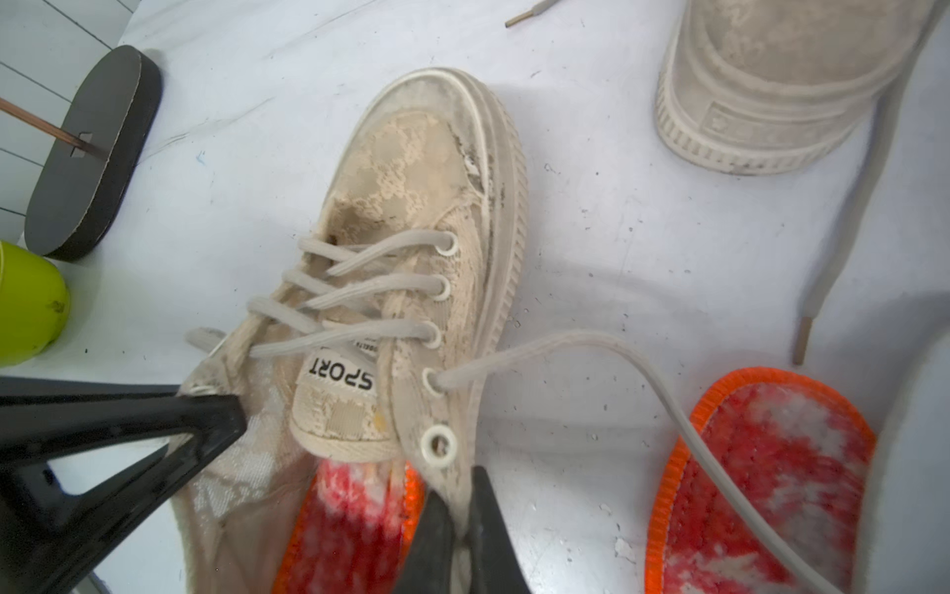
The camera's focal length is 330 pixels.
Question: Shift the hand to face the shoe at [391, 304]: how much over and up or down? Report lengths in mm.
Answer: Left: 25 millimeters, up: 37 millimeters

Question: Compute the distance from the fingertips to the top eyelet at [450, 252]. Report lengths in mm.
Answer: 68 millimeters

Question: How far does the shoe at [391, 304] lie from the point of view of this shot? Report lengths in mm.
Answer: 110 millimeters

